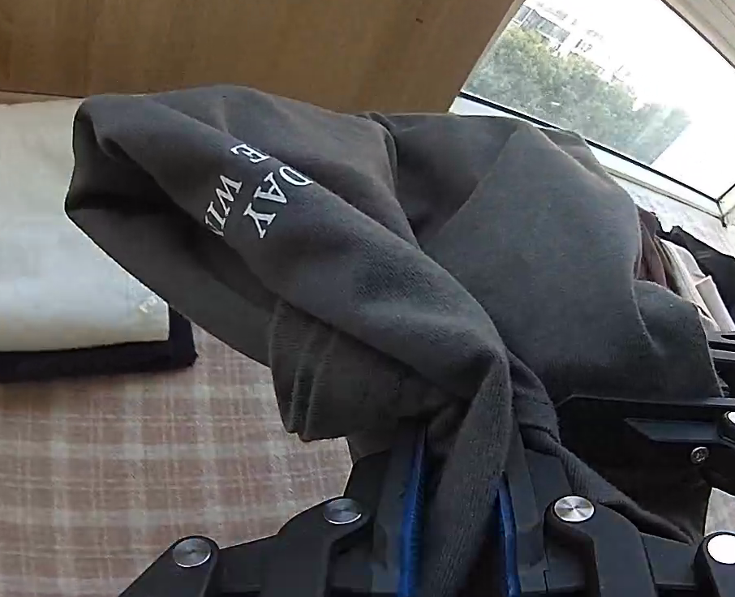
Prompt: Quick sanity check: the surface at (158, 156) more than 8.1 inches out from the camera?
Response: No.

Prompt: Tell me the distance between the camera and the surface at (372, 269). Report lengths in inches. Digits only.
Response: 4.0

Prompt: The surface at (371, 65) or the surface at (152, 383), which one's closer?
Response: surface at (152, 383)

